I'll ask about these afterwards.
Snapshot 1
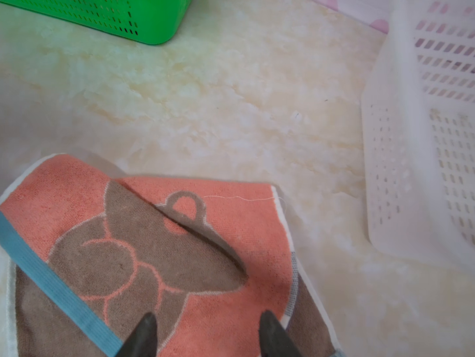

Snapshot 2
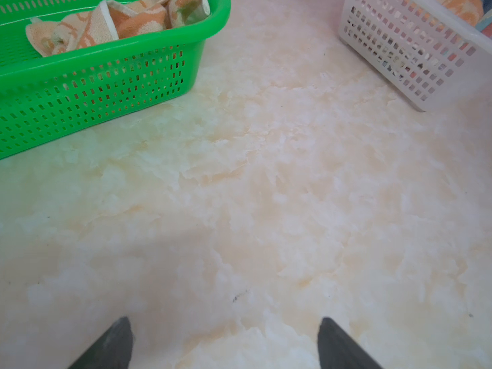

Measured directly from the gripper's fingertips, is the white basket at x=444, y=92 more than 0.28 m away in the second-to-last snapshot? yes
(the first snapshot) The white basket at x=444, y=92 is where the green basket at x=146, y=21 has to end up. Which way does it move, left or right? right
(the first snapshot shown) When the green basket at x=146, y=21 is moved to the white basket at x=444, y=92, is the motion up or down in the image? down
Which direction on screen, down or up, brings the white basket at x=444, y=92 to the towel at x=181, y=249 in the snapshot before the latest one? down
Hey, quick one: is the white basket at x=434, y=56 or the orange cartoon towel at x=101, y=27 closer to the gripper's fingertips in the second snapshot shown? orange cartoon towel
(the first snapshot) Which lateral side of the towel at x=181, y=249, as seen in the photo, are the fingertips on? right
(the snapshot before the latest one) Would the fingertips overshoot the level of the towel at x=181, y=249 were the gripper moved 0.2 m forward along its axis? yes
